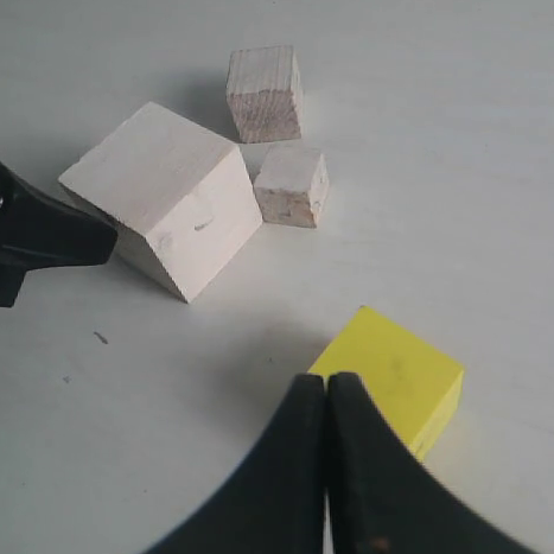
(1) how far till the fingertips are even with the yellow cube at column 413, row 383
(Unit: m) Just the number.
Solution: 0.135
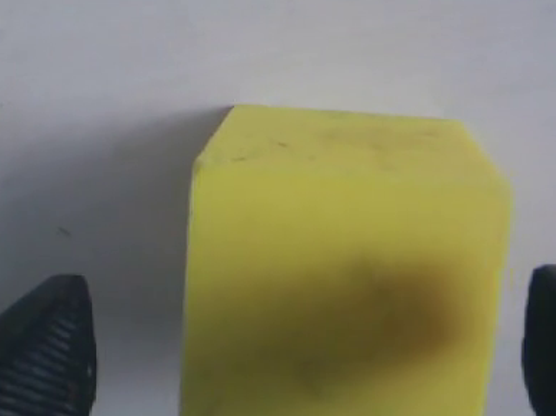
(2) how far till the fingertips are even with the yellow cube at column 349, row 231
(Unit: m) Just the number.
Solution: 0.016
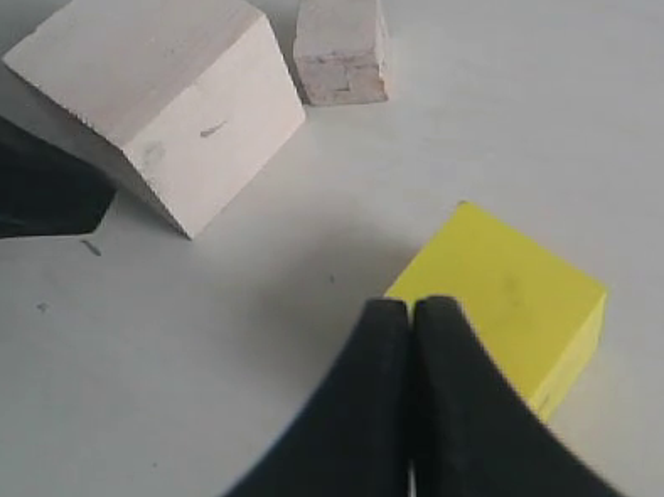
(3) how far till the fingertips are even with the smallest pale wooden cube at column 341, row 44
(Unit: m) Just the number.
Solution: 0.270
